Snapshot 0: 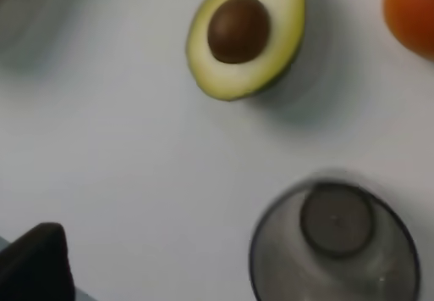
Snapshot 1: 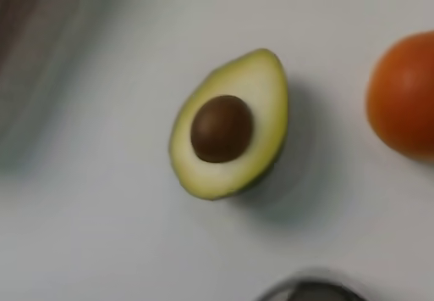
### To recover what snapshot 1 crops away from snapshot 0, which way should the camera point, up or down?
down

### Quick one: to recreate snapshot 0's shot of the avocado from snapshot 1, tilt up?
no

